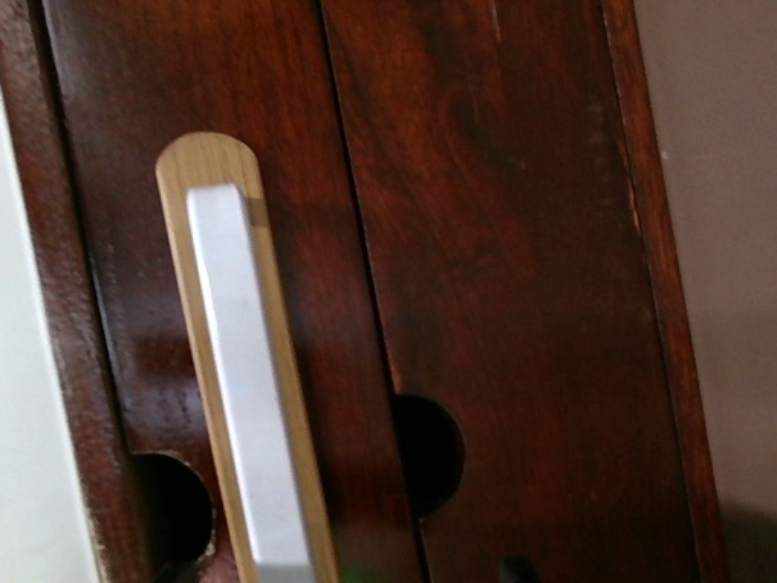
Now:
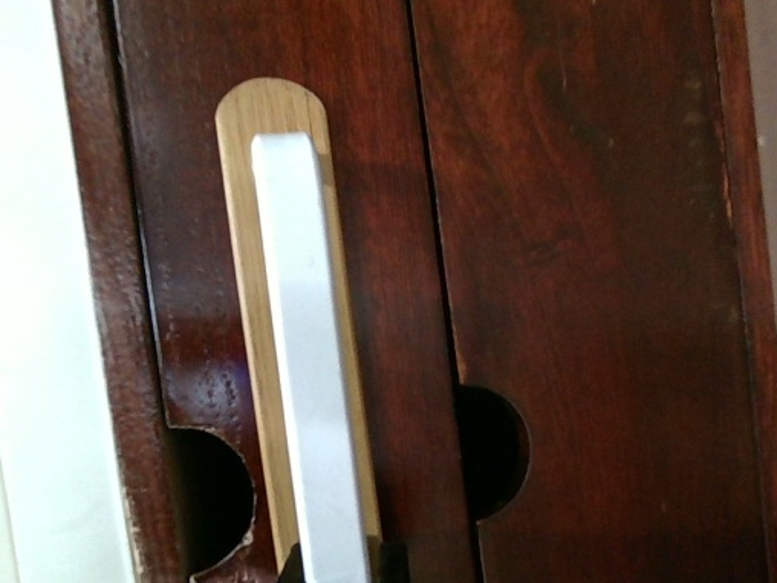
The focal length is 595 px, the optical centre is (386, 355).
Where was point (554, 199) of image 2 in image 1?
[473, 220]
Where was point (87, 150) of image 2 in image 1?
[37, 201]
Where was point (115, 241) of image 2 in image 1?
[67, 282]
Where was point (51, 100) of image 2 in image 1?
[0, 157]
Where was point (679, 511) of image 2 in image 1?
[609, 499]
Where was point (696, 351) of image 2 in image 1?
[615, 350]
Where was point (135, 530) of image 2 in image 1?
[100, 547]
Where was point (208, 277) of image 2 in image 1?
[156, 311]
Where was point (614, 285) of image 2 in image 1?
[534, 295]
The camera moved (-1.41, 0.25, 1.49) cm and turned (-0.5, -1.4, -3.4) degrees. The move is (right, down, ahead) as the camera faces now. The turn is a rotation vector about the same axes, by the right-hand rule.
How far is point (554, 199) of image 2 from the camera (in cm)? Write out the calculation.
Match in image 1: (473, 220)
Lens distortion: small
With the camera's turn undone = (473, 220) rotated by (0.5, 1.4, 3.4) degrees = (496, 220)
Parallax in x = 496 - 554 = -58 px
Pixels from centre = 496 - 386 = 110 px
Depth = (focal length * move right - pixels from centre * move ahead) / parallax = (595 * (-1.41) - 110 * 1.49) / (-58) = (-838.95 - 163.9) / (-58) = -1002.85 / (-58) = 17.3 cm
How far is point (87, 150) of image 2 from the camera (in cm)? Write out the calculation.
Match in image 1: (37, 201)
Lens distortion: small
With the camera's turn undone = (37, 201) rotated by (0.5, 1.4, 3.4) degrees = (65, 178)
Parallax in y = 178 - 150 = 28 px
Pixels from centre = 178 - 355 = -177 px
Depth = (focal length * move down - pixels from centre * move ahead) / parallax = (595 * 0.25 - (-177) * 1.49) / 28 = (148.75 - (-263.73)) / 28 = 412.48 / 28 = 14.7 cm
